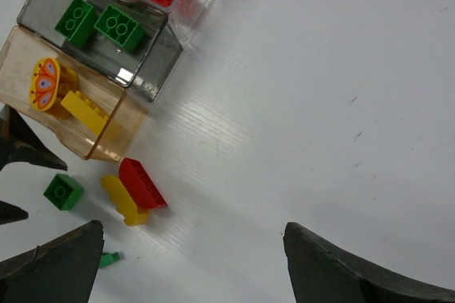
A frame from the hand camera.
Of the amber container at (61, 94) and the grey container at (153, 66), the object with the larger distance to the gripper's fingertips is the amber container.
To bring the yellow lego at (85, 110) to the horizontal middle of the image, push it to the right.
